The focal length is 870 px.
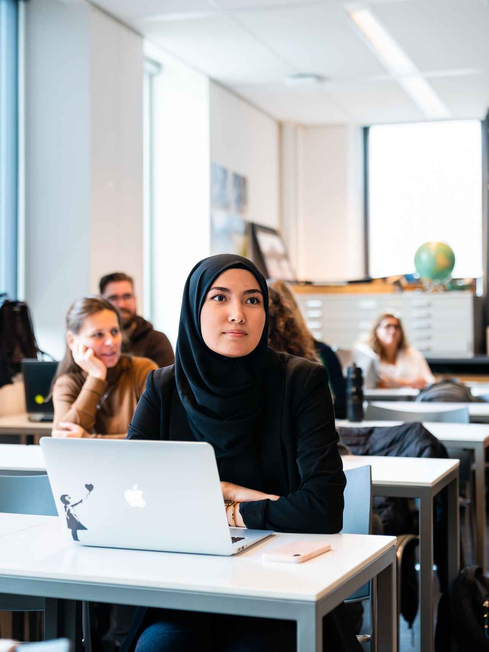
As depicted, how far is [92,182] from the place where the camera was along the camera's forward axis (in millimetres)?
5750

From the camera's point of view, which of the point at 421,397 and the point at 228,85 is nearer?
the point at 421,397

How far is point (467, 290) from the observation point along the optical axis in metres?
8.26

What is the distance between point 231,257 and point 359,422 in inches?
78.9

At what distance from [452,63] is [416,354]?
2.42 m

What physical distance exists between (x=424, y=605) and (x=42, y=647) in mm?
1627

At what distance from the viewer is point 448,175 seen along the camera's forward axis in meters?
8.99

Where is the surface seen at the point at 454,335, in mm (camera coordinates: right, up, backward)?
(1946, -91, -8000)

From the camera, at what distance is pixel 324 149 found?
931cm

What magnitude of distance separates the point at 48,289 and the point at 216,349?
415cm

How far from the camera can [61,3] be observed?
5703 millimetres

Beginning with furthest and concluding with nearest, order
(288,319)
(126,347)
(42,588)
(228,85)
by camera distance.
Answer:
(228,85) > (126,347) > (288,319) > (42,588)

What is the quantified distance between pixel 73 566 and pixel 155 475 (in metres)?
0.21

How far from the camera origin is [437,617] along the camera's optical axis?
2.62 m

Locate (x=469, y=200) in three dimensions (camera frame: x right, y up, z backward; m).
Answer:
(2.32, 1.30, -8.94)

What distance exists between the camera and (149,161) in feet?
24.7

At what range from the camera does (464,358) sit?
7945 millimetres

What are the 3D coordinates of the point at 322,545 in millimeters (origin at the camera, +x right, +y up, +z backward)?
(143, -403, -1585)

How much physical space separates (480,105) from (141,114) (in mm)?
3719

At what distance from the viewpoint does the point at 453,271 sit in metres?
8.55

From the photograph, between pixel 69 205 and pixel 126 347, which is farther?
pixel 69 205

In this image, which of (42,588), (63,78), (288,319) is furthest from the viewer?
(63,78)
